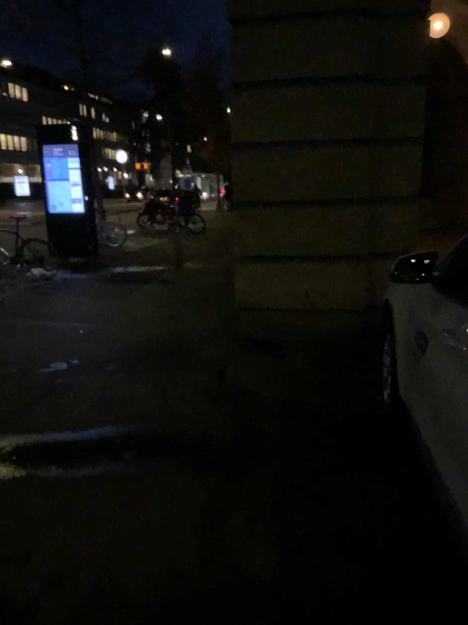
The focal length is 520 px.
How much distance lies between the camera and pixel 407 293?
2.50 meters

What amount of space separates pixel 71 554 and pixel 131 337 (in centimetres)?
299

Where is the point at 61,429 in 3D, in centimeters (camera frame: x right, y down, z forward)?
(-104, 75, 316)

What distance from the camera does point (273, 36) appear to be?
14.5ft

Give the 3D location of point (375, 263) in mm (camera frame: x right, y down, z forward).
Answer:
(1320, -388, 4844)

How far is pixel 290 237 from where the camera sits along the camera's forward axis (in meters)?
4.86

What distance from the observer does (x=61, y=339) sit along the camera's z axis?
4.88 m

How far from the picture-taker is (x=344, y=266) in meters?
4.86

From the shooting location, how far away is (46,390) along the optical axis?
3.73 m

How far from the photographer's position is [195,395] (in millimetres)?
3719

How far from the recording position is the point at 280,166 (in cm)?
471

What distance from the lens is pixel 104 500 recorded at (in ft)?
8.04

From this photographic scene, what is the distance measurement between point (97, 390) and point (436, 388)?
2498 millimetres

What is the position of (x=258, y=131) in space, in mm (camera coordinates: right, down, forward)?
(225, -1537, 4629)
